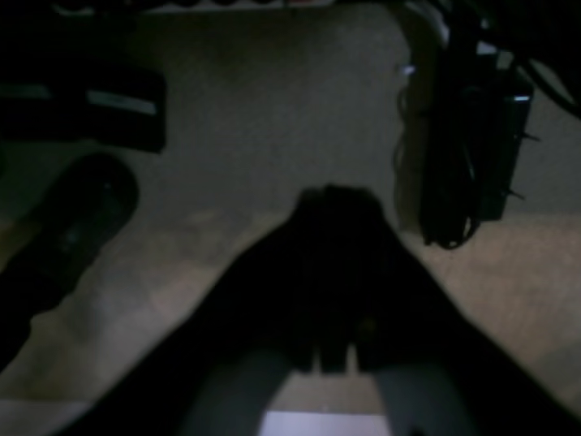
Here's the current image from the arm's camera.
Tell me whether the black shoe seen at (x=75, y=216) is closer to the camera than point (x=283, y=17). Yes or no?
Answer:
no
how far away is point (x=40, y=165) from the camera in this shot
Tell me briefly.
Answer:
73.7 cm from the camera.
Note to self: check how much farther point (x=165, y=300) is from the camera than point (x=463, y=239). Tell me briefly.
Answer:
That's about 24.2 cm.
